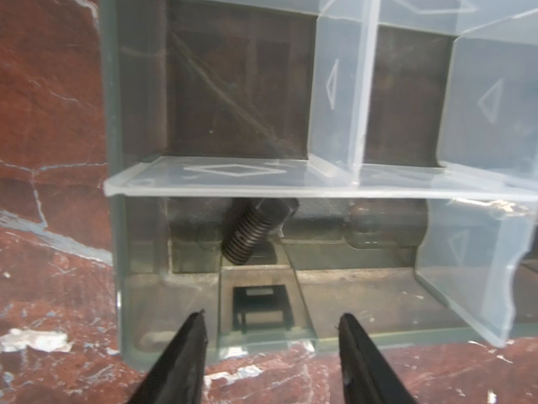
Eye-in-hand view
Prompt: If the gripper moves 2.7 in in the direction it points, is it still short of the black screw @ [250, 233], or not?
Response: no

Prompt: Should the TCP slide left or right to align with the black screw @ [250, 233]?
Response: Looks like left.

